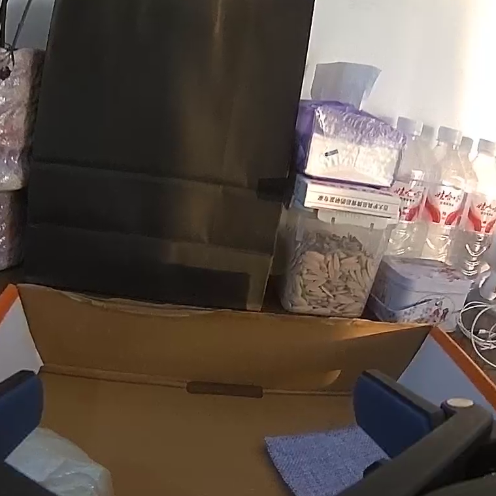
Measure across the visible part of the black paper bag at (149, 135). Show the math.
Real span ≈ 25.4 cm
Edge pixels: (36, 120), (291, 155)
Span in the image = √((291 - 36)² + (155 - 120)²) = 257 px
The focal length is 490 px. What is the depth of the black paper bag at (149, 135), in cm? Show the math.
Depth = focal length · real span / span in the image = 490 · 25.4 / 257 = 48.4 cm
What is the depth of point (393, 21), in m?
0.522
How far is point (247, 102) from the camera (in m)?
0.449
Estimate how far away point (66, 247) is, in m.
0.493
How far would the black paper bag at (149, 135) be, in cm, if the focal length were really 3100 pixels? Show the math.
Depth = focal length · real span / span in the image = 3100 · 25.4 / 257 = 306.4 cm
